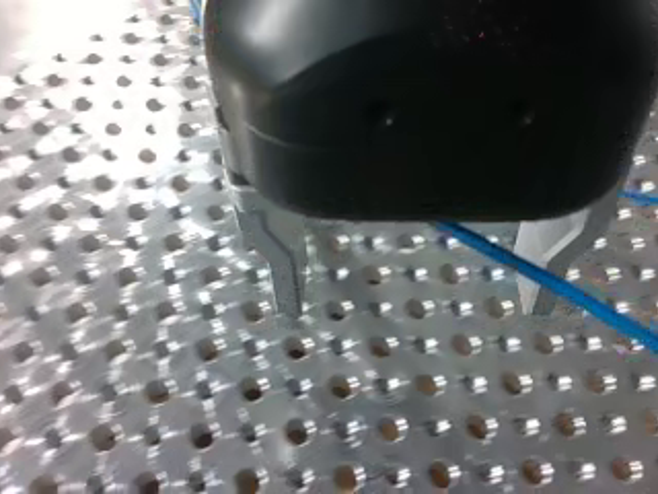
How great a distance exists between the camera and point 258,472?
18.4 cm

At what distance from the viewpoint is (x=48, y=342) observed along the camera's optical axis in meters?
0.21

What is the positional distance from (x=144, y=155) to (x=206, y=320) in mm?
80

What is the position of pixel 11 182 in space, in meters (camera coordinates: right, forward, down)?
(-0.119, 0.245, -0.024)

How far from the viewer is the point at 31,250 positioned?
0.23 metres

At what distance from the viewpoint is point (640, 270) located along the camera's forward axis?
8.99 inches

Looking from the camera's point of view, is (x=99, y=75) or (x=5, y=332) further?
(x=99, y=75)

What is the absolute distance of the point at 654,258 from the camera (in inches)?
9.10

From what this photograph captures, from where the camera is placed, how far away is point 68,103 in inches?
10.61

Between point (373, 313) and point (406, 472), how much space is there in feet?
0.18

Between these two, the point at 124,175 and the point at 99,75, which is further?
the point at 99,75

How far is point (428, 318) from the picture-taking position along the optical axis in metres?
0.21

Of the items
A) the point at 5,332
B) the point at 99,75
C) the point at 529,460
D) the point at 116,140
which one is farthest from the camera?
the point at 99,75

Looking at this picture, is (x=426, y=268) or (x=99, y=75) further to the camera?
(x=99, y=75)

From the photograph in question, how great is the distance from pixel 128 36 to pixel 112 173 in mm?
82

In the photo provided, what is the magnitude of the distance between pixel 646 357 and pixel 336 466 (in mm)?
112

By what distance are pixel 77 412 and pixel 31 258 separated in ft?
0.20

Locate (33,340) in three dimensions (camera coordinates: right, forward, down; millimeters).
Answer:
(-95, 208, 30)

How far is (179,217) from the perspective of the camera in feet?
0.78

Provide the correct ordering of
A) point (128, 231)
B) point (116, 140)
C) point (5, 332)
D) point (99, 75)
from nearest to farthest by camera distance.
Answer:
point (5, 332) → point (128, 231) → point (116, 140) → point (99, 75)

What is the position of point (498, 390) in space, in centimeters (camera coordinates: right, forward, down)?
(5.5, 20.0, 4.7)

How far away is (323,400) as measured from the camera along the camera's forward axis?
197 mm

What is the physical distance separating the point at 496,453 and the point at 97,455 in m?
0.12
